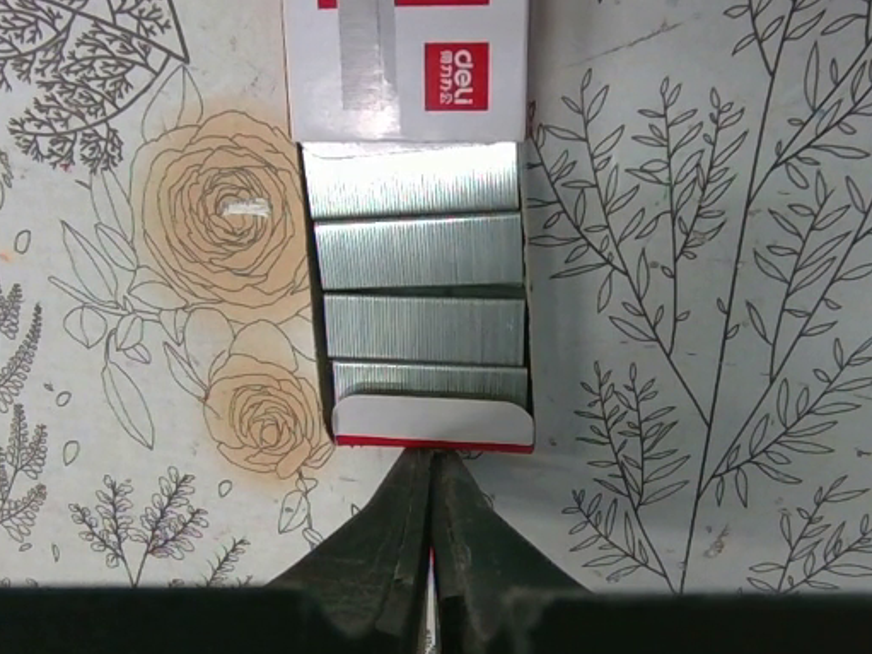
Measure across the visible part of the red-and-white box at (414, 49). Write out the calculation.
Actual span ≈ 3.7 cm
Edges: (287, 49), (526, 49)
Span in the image = 526 − 287 = 239 px
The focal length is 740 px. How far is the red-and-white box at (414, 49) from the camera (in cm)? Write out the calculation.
Depth = focal length × actual span / span in the image = 740 × 3.7 / 239 = 11.5 cm
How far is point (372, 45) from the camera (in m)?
0.114
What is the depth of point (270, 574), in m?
0.169
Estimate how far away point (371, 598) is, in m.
0.074
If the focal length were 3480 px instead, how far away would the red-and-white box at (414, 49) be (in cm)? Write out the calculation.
Depth = focal length × actual span / span in the image = 3480 × 3.7 / 239 = 53.9 cm
